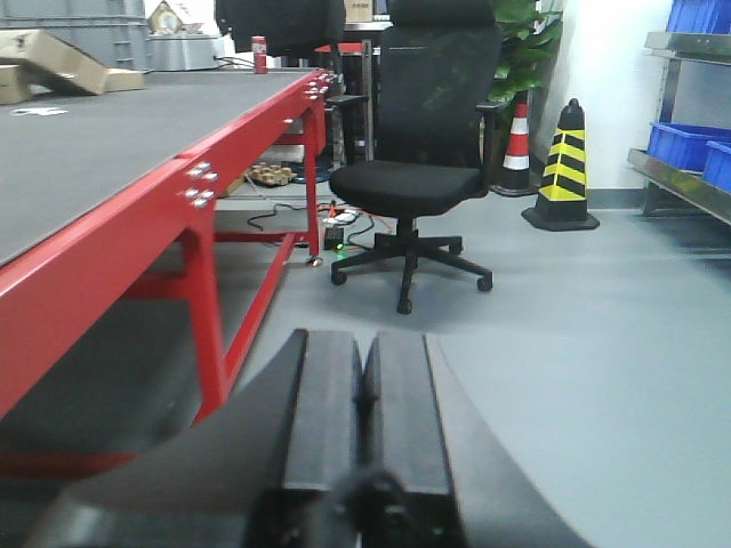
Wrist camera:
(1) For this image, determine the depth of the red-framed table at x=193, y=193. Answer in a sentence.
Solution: Judging by eye, the red-framed table at x=193, y=193 is 2.9 ft from the camera.
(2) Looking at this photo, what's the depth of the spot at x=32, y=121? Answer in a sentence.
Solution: In this image, the depth of the spot at x=32, y=121 is roughly 4.0 ft.
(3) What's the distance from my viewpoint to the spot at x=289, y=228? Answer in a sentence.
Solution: Along the camera's viewing axis, the spot at x=289, y=228 is 9.2 ft out.
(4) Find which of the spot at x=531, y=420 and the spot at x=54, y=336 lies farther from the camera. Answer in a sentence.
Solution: Comparing how far the spot at x=531, y=420 and the spot at x=54, y=336 are from the camera, the farther is the spot at x=531, y=420.
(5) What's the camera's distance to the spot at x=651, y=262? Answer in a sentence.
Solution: The distance from the camera to the spot at x=651, y=262 is 7.7 ft.
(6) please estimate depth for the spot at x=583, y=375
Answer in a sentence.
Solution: The range from the camera to the spot at x=583, y=375 is 5.4 ft.
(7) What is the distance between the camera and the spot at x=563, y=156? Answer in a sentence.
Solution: In camera coordinates, the spot at x=563, y=156 has a depth of 9.1 ft.
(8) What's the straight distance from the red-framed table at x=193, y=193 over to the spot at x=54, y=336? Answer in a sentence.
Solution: distance from the red-framed table at x=193, y=193 to the spot at x=54, y=336 is roughly 1.3 ft
